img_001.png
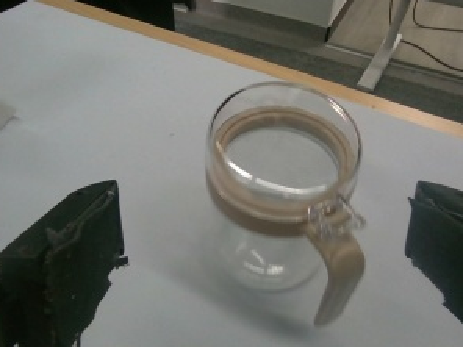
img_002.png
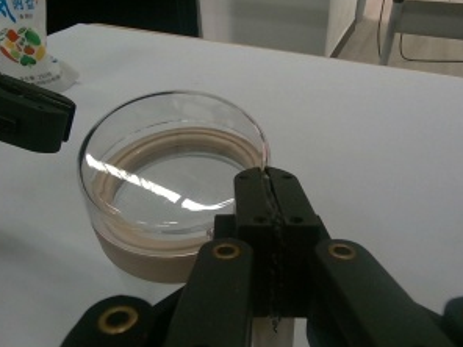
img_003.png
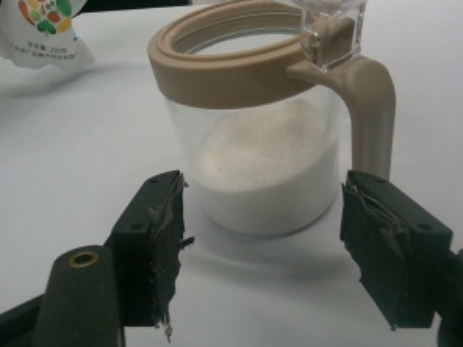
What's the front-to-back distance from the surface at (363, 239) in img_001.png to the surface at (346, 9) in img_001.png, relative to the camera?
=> 60.7 inches
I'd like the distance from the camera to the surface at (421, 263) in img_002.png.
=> 8.6 inches
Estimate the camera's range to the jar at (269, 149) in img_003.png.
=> 5.3 inches
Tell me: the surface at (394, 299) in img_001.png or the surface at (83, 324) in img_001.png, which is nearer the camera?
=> the surface at (83, 324) in img_001.png
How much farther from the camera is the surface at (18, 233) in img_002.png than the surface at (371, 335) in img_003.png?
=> 5.1 inches
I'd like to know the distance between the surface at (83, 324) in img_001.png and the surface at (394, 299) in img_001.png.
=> 8.3 inches
